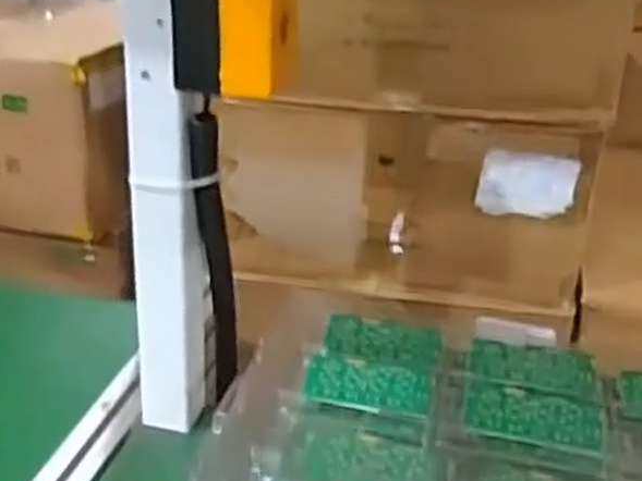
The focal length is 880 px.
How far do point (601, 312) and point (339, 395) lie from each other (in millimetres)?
626

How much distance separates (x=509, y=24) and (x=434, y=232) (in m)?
0.28

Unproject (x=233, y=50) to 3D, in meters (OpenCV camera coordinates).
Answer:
(-0.053, -0.115, 0.531)

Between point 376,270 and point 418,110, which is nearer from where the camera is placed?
point 418,110

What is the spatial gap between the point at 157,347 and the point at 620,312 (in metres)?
0.72

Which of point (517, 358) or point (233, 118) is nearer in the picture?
point (517, 358)

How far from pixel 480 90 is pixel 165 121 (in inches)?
22.48

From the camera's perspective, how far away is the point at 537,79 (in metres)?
1.05

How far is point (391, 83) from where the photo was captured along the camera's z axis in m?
1.06

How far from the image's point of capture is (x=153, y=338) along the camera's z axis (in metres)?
0.65

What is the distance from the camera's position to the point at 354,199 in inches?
44.86

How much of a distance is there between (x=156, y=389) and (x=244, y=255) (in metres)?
0.55

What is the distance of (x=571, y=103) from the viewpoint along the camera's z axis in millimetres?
1054

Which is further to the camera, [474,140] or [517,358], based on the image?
[474,140]

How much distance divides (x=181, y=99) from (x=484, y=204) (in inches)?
24.59

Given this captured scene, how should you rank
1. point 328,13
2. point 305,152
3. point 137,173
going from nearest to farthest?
point 137,173
point 328,13
point 305,152

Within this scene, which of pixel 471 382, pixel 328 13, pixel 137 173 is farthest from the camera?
pixel 328 13

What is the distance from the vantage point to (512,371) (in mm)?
694

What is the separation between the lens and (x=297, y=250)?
1.20 meters

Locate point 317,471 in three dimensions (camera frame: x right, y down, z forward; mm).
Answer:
(-3, 155, 591)

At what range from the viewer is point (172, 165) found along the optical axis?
1.941 ft

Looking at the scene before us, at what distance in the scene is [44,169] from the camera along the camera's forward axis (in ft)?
3.94

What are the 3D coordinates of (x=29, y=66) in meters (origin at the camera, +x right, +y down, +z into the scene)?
(-0.381, -0.228, 1.133)
